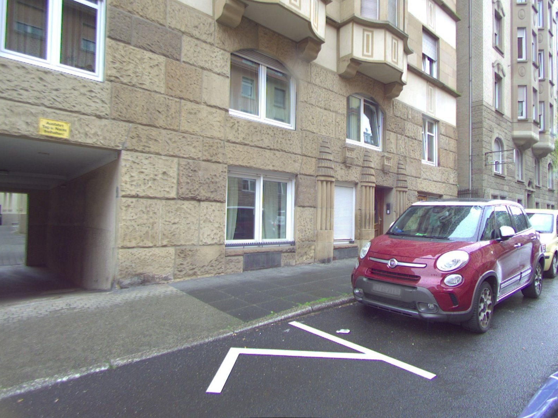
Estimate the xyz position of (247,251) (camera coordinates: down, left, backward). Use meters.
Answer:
(0.89, 0.69, -7.50)

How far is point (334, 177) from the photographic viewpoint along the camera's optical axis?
363 inches

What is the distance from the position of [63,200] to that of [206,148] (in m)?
6.08

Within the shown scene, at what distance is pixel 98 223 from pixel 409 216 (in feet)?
19.6

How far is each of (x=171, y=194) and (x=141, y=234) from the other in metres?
0.87

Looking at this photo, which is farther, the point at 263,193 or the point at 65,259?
the point at 65,259

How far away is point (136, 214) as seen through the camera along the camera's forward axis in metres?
6.05

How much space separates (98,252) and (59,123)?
264cm

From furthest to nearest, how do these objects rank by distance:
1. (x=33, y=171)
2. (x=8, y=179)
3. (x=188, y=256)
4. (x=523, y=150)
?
(x=523, y=150), (x=8, y=179), (x=33, y=171), (x=188, y=256)

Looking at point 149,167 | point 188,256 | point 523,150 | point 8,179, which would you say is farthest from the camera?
point 523,150

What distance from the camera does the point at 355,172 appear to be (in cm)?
994

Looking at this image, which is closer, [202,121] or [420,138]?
[202,121]

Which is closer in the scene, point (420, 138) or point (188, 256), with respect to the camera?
point (188, 256)

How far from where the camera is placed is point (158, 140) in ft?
20.6

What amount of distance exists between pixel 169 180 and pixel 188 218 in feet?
2.54

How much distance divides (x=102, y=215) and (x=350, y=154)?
6.33 meters

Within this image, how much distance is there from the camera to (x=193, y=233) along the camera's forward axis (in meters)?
6.70

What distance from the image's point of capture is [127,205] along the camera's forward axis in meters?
5.94

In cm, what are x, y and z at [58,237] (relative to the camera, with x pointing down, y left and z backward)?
(85, 682, -1079)

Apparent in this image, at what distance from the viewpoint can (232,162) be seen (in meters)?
7.29

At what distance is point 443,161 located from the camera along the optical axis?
44.2 feet

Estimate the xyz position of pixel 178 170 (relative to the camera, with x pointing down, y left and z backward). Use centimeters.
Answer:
(-70, 189, -653)

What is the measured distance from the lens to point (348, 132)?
10.4 metres
